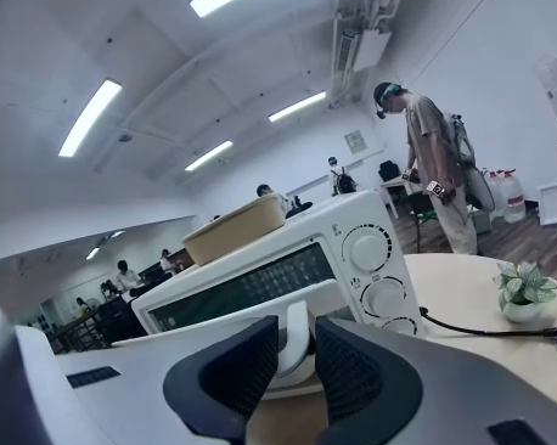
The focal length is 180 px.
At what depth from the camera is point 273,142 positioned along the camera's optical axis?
440.0cm

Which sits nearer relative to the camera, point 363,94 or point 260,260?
point 260,260

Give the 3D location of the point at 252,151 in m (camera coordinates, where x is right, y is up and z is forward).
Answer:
(-0.681, 1.804, 4.519)

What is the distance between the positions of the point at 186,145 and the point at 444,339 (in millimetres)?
4532

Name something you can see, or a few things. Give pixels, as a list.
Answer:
- cord (504,333)

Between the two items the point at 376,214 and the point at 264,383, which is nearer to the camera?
the point at 264,383

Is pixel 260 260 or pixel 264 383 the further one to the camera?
pixel 260 260

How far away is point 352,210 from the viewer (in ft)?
0.570

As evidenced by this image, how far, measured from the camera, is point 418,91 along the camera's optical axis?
201.7 cm

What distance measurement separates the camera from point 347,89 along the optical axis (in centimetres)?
338.2

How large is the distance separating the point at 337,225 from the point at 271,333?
122 mm

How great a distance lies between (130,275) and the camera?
3.328 metres

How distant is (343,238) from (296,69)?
151.95 inches

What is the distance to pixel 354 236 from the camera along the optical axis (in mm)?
175

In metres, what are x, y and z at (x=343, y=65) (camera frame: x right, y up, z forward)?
(1.056, 2.743, 2.495)

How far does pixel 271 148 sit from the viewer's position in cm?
442.5

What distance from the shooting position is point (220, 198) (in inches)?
190.19

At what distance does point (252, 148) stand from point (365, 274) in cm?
480.1
